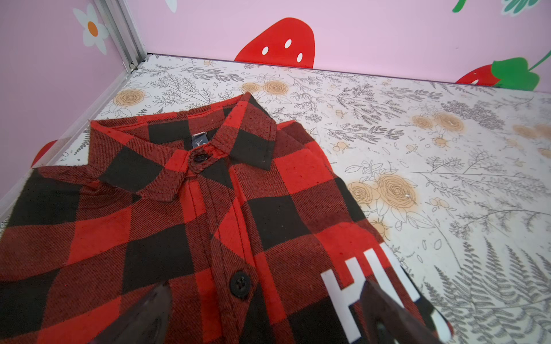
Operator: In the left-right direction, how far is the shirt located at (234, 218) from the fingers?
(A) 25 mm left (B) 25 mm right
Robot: (A)
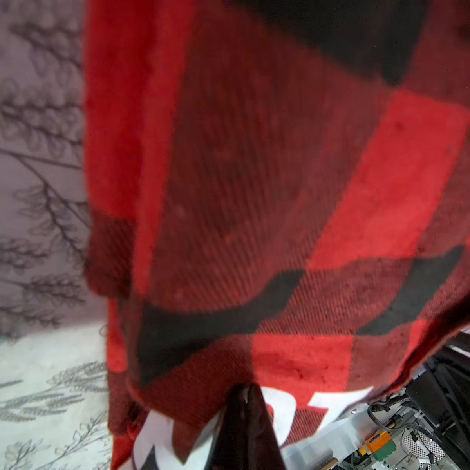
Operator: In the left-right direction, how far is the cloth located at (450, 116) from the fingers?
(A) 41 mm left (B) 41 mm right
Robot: (B)
